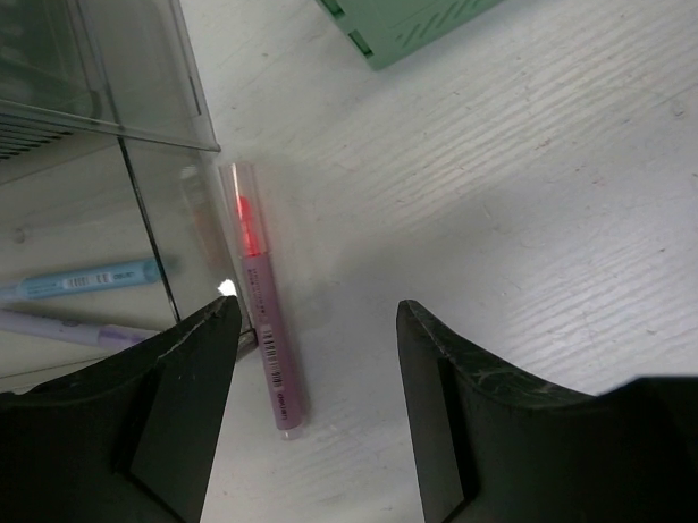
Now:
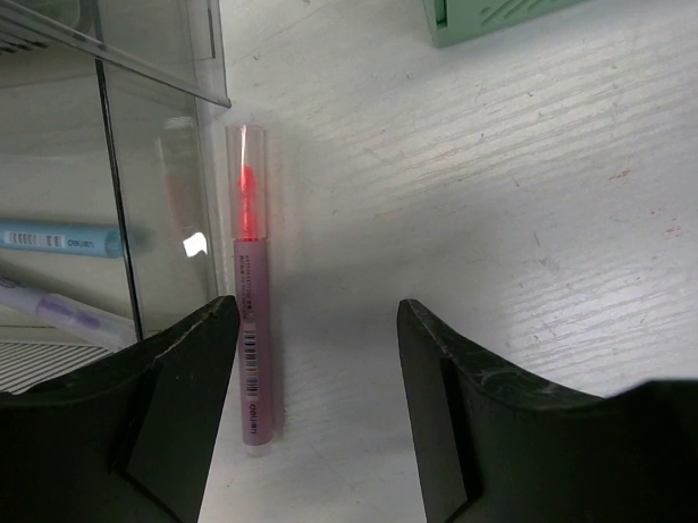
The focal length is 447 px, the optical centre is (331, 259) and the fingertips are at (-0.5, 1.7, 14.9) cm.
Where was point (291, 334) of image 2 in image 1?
[304, 331]
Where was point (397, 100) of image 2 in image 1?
[352, 119]
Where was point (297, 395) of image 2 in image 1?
[316, 382]
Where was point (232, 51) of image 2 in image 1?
[214, 106]
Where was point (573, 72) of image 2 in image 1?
[487, 68]
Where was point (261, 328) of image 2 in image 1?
[276, 328]
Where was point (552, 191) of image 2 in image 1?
[491, 168]
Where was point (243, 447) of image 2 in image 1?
[277, 432]
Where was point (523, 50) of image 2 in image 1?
[444, 59]
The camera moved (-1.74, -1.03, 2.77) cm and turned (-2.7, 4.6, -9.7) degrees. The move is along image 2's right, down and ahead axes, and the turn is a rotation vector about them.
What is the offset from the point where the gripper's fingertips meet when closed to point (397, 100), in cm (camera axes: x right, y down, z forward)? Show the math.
Same point in image 1: (352, 119)
Lens distortion: small
Corrected for the turn = (352, 119) rotated by (2.7, -4.6, 9.7) degrees = (342, 99)
Parallax in x = 342 - 397 = -55 px
Pixels from centre = 342 - 331 = 11 px
Depth = (focal length · move right - pixels from centre · move ahead) / parallax = (447 · (-1.74) - 11 · 2.77) / (-55) = (-777.78 - 30.47) / (-55) = -808.25 / (-55) = 14.7 cm
Right of the camera = (x - centre x) · depth / focal length = (397 - 331) · 14.7 / 447 = 2.2 cm
Down from the camera = (y - centre y) · depth / focal length = (100 - 259) · 14.7 / 447 = -5.2 cm
Offset = (right, down, depth) - fingertips = (2.2, -5.2, 14.7) - (-0.5, 1.7, 14.9) = (2.7, -6.9, -0.2) cm
Would the fingertips close on that exact spot? no
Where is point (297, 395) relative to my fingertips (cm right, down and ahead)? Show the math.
Same point in image 1: (316, 382)
Lens distortion: small
Corrected for the turn = (316, 382) rotated by (2.7, -4.6, 9.7) degrees = (262, 353)
Parallax in y = 353 - 395 = -42 px
Pixels from centre = 353 - 259 = 94 px
Depth = (focal length · move down - pixels from centre · move ahead) / parallax = (447 · (-1.03) - 94 · 2.77) / (-42) = (-460.41 - 260.38) / (-42) = -720.79 / (-42) = 17.2 cm
Right of the camera = (x - centre x) · depth / focal length = (297 - 331) · 17.2 / 447 = -1.3 cm
Down from the camera = (y - centre y) · depth / focal length = (395 - 259) · 17.2 / 447 = 5.2 cm
Offset = (right, down, depth) - fingertips = (-1.3, 5.2, 17.2) - (-0.5, 1.7, 14.9) = (-0.8, 3.5, 2.3) cm
Would the fingertips close on that exact spot? no
